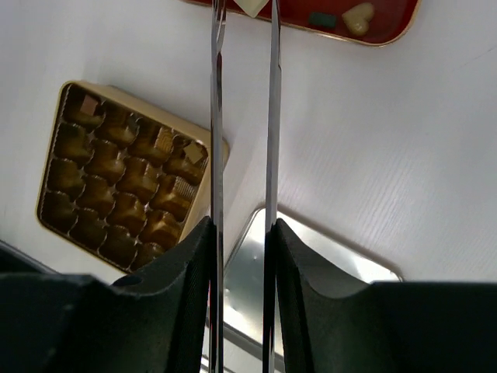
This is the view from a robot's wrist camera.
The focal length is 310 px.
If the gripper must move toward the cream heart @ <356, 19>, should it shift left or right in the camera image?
Right.

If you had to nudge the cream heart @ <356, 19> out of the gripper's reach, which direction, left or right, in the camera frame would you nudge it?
Right.

